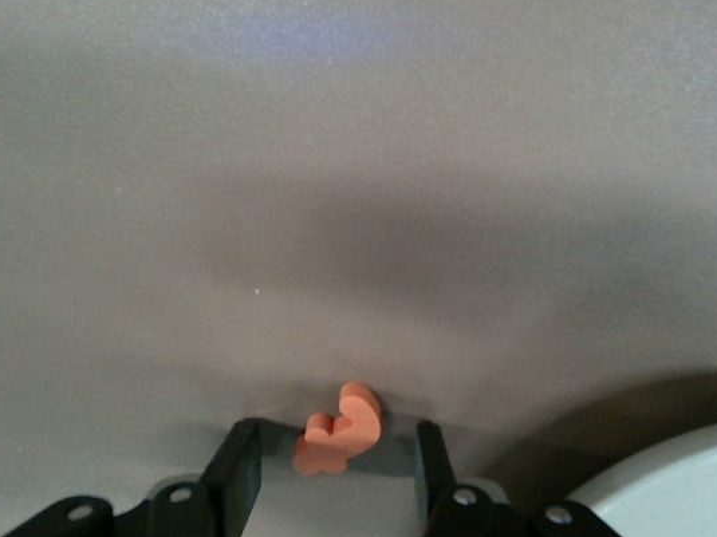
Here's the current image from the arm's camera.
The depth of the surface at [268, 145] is 13 cm.
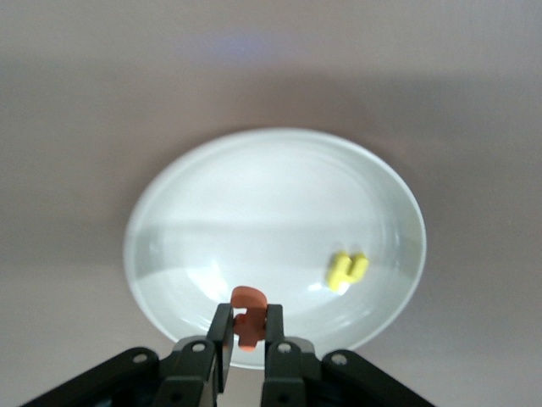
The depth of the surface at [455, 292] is 27 cm.
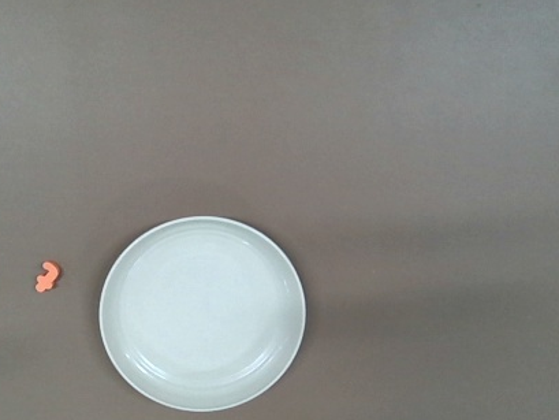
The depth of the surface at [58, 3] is 46 cm.
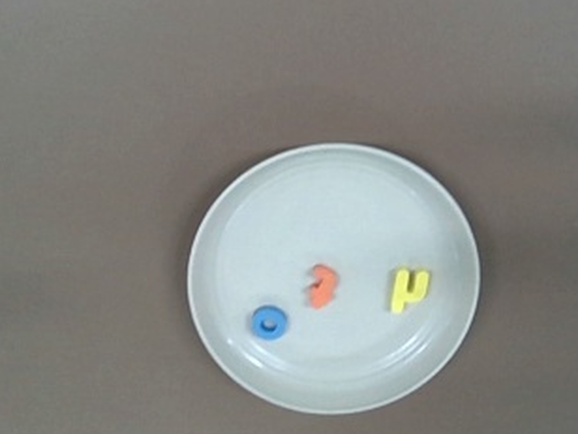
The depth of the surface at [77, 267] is 52 cm.
